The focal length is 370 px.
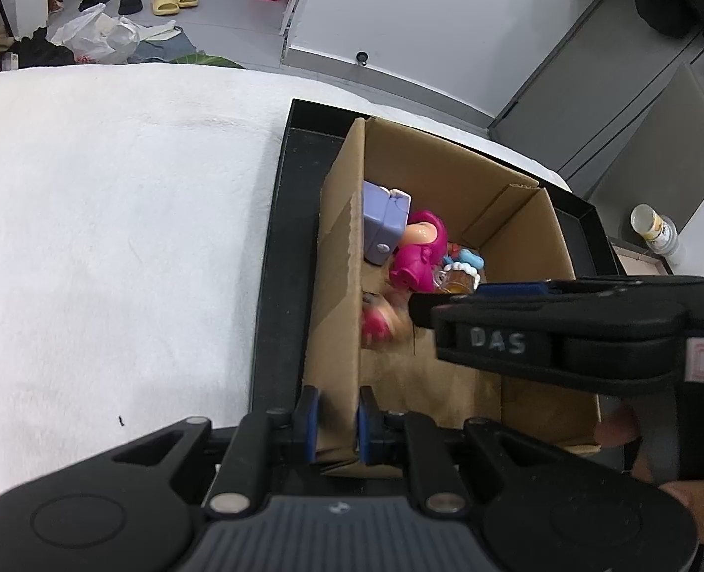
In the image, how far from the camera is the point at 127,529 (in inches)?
1.74

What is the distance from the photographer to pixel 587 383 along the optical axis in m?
0.081

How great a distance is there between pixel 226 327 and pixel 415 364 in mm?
127

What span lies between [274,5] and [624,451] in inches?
80.65

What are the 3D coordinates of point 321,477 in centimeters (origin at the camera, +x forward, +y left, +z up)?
(19.3, 1.7, -11.0)

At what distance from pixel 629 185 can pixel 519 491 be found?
75.3 centimetres

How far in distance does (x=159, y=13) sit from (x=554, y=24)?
1583mm

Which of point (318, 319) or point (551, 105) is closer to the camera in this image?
point (318, 319)

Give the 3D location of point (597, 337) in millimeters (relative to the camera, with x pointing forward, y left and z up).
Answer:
(79, -63, -12)

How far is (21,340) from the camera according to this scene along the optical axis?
0.163 meters

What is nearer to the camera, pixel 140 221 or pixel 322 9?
pixel 140 221

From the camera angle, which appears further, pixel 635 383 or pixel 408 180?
pixel 408 180

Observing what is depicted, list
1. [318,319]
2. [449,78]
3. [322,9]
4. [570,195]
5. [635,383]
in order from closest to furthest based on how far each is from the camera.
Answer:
[635,383] → [318,319] → [570,195] → [322,9] → [449,78]

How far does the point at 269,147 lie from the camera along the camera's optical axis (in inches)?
12.21

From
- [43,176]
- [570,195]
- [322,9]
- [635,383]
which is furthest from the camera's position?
[322,9]

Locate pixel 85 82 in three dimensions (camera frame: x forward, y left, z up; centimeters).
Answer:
(27.4, 28.0, 22.5)

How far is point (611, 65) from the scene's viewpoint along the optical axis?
84.2 centimetres

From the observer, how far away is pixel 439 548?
46 millimetres

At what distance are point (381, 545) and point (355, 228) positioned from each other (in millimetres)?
143

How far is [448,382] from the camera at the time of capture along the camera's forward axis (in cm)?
24.8

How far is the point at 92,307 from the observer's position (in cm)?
19.4

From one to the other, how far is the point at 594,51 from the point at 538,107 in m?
0.355

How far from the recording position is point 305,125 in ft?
1.110
